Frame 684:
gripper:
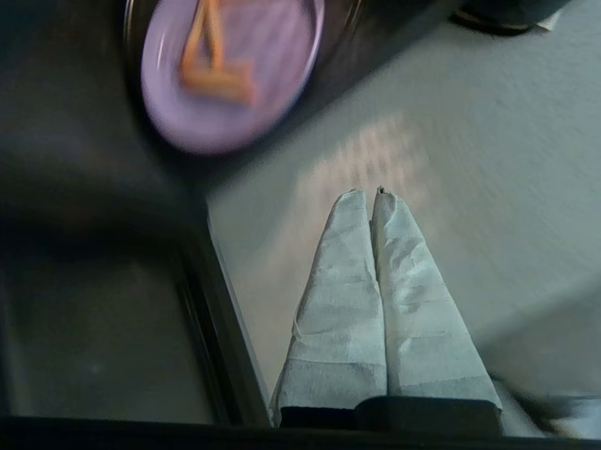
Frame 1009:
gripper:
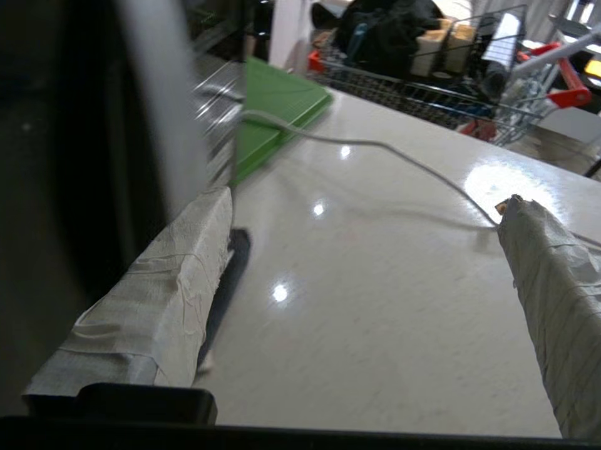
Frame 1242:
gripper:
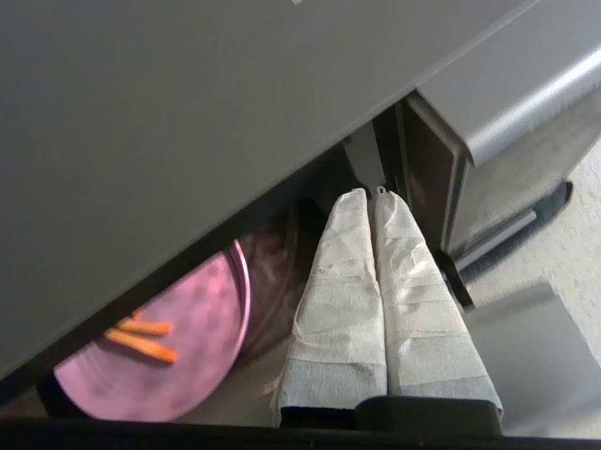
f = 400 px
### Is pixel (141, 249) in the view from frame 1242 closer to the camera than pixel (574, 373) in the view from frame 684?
yes

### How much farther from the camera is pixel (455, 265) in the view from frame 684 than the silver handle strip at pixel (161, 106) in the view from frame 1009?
0.190 metres

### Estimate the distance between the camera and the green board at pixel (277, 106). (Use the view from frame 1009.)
0.607 metres

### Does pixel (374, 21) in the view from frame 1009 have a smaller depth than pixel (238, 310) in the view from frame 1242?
no

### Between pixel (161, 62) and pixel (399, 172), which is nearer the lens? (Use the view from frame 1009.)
pixel (161, 62)

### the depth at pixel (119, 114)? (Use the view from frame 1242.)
0.150 metres

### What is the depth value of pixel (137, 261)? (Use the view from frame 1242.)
0.134 metres

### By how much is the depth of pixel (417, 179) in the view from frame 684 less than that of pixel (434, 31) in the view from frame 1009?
0.711 metres

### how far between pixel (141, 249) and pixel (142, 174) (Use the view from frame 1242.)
0.026 metres

